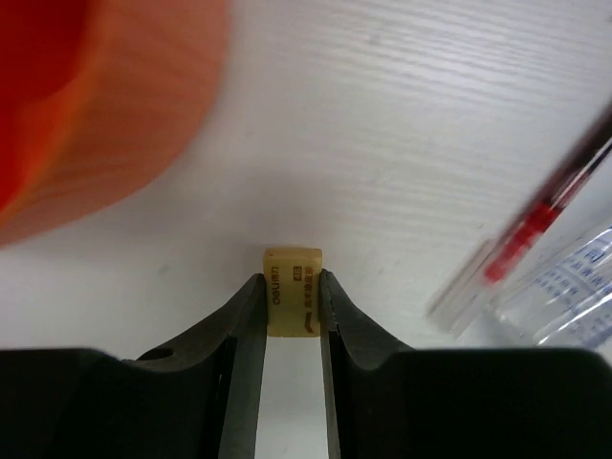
Between the surface at <242, 377> and the surface at <416, 185>, the one that lies farther from the camera is the surface at <416, 185>.
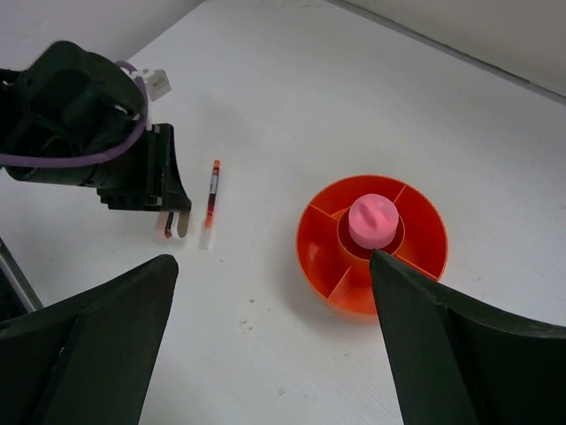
Between the surface at <22, 252> and the surface at <343, 280>, the one that lies farther from the camera is the surface at <22, 252>.
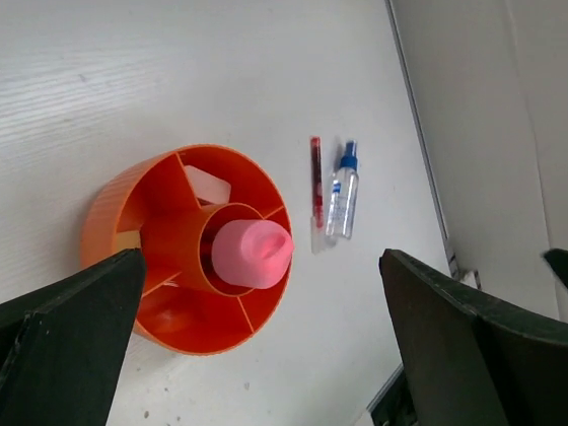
Between the surface at <224, 159> and the surface at <58, 341>, the one that lies farther from the camera is the surface at <224, 159>.
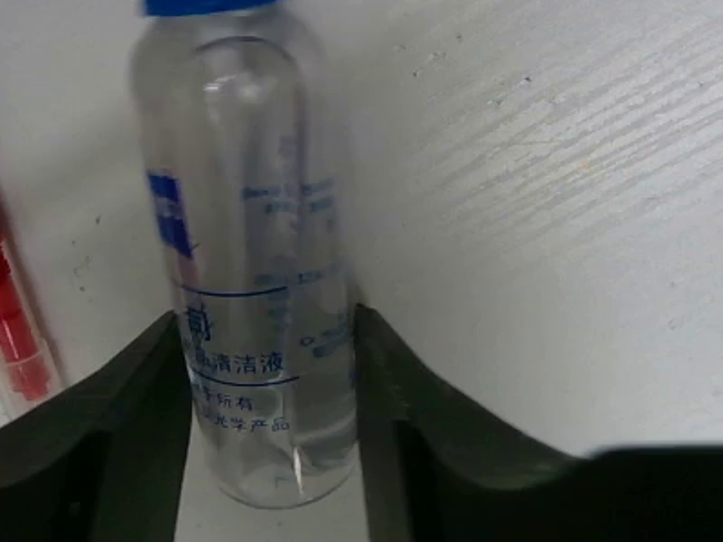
Between the surface at <703, 115> and the surface at <263, 151>, the one that lies farther from the camera is the surface at <703, 115>.
